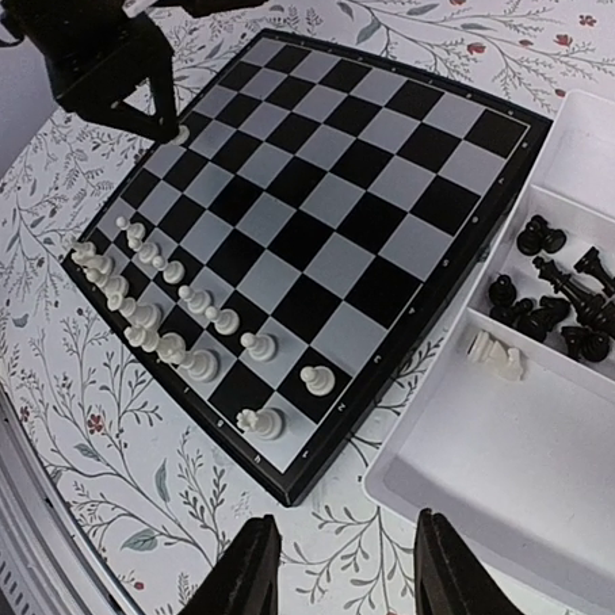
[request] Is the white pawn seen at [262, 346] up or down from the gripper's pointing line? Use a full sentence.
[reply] To aim directly at the white pawn seen at [262, 346], the end effector must shift, in its own frame, down.
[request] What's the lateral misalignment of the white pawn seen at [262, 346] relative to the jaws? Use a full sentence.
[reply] Laterally, the white pawn seen at [262, 346] lies away from the gripper tips by 43 mm to the left.
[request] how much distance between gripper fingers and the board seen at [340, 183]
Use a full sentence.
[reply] Distance from the claw tips to the board seen at [340, 183] is estimated at 230 mm.
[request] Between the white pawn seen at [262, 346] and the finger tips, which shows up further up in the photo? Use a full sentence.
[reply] In the photo, the white pawn seen at [262, 346] appears further up.
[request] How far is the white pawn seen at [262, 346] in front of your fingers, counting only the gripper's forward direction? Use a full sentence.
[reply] Moving straight along its axis, the tool tip reaches the level of the white pawn seen at [262, 346] after 157 mm.
